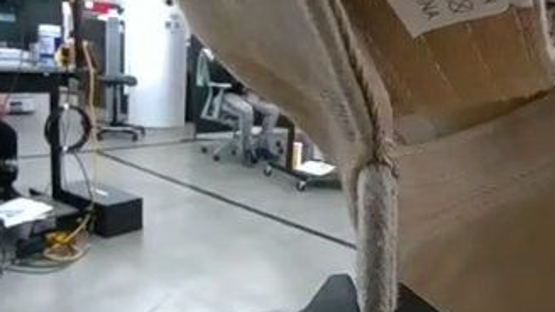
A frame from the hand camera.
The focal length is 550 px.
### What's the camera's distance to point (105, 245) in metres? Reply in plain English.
Looks like 3.16 metres.

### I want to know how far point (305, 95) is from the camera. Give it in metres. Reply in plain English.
Depth: 0.09 metres.

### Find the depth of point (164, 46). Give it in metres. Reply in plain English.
Around 5.43 metres.

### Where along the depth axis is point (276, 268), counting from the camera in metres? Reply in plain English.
That's 2.98 metres.

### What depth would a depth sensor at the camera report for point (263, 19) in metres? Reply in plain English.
It's 0.09 metres away.

